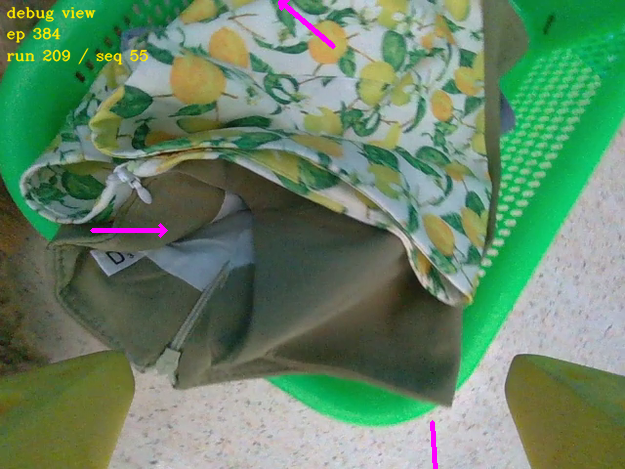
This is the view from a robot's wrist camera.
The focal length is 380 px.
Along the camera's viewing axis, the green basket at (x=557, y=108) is 25.2 cm out.
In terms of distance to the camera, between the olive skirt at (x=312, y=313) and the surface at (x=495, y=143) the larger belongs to the surface at (x=495, y=143).
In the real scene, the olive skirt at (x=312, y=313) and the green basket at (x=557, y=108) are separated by 22.5 cm, point to point.
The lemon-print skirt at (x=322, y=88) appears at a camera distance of 20.2 cm.
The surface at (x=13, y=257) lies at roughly 24.6 cm from the camera.
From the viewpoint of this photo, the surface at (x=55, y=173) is 16.9 cm away.
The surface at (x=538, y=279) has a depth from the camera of 32.5 cm.
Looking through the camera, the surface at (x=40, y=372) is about 7.7 cm away.
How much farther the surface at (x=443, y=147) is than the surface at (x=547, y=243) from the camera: 3.5 cm.
